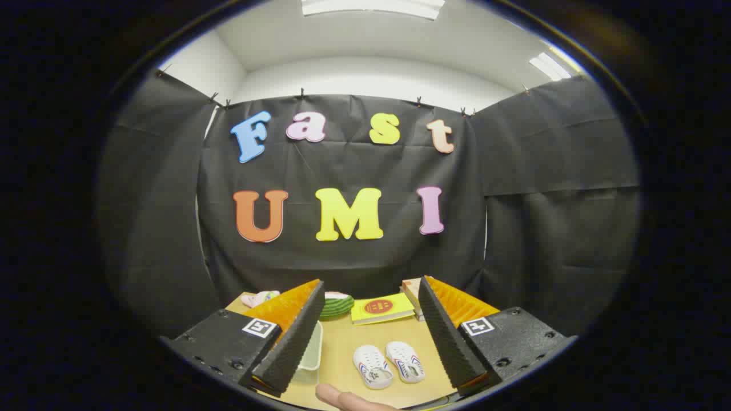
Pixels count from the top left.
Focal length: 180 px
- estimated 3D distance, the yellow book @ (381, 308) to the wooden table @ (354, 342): 238 mm
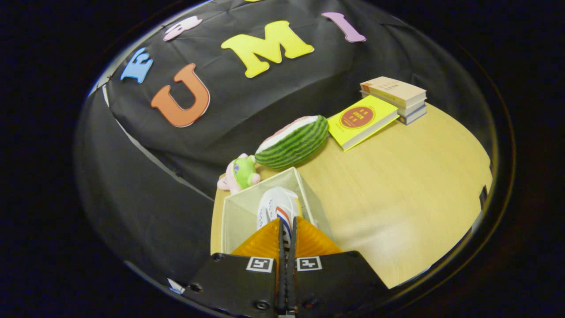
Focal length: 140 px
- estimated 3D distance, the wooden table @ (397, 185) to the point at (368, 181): 89 mm
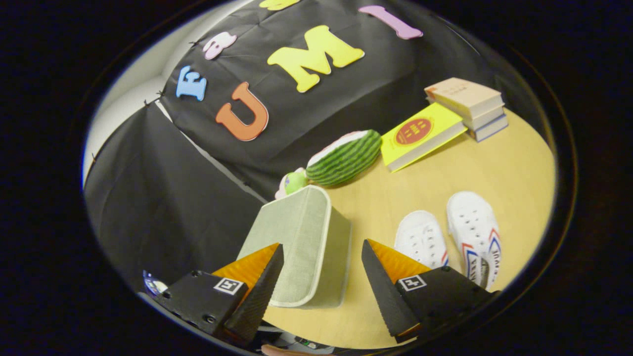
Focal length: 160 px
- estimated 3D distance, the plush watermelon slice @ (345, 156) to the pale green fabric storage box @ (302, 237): 323 mm
